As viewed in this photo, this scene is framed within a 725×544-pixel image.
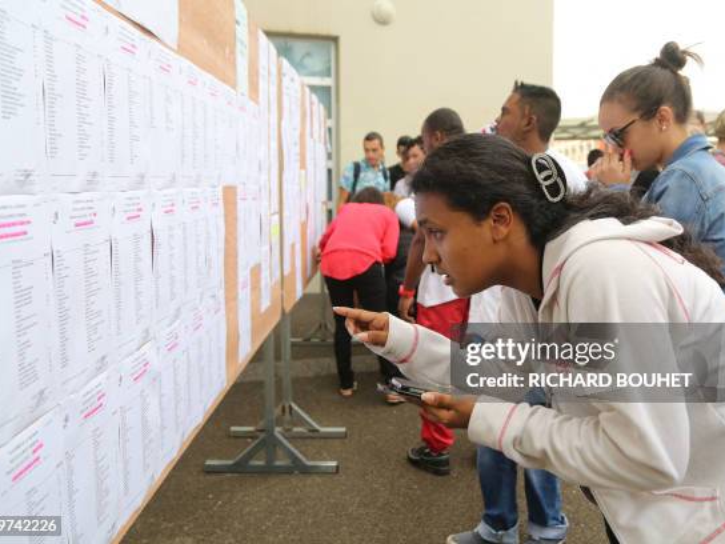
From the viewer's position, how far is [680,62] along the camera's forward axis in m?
1.87

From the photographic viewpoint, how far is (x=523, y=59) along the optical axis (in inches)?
286

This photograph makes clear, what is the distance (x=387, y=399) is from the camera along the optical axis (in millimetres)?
3878

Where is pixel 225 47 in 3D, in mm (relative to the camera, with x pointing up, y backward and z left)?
(662, -1723, 402)

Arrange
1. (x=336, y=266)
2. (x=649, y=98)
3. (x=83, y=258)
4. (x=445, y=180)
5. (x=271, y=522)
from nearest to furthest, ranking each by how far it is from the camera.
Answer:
(x=83, y=258) < (x=445, y=180) < (x=649, y=98) < (x=271, y=522) < (x=336, y=266)

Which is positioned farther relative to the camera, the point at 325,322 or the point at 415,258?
the point at 325,322

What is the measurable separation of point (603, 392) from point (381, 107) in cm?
647

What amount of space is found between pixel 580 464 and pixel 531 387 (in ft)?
1.86

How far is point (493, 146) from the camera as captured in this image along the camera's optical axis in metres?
1.08

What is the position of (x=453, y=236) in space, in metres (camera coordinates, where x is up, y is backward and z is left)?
(0.07, -1.11, -0.17)

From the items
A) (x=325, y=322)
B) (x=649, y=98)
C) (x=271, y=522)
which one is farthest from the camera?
(x=325, y=322)

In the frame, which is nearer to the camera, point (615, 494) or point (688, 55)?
point (615, 494)

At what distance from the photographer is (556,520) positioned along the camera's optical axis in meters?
2.24

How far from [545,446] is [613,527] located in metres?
0.25

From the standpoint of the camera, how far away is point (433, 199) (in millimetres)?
1115

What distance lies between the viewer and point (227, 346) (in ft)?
5.74

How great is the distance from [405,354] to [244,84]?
1144 mm

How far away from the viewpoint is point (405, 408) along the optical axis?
381 centimetres

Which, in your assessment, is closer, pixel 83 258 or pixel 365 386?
pixel 83 258

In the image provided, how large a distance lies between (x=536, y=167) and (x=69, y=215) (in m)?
0.79

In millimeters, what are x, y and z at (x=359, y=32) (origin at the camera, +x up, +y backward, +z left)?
(2835, -6886, 38)

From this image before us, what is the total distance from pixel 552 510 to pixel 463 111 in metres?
5.76

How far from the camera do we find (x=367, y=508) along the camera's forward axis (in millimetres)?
2590
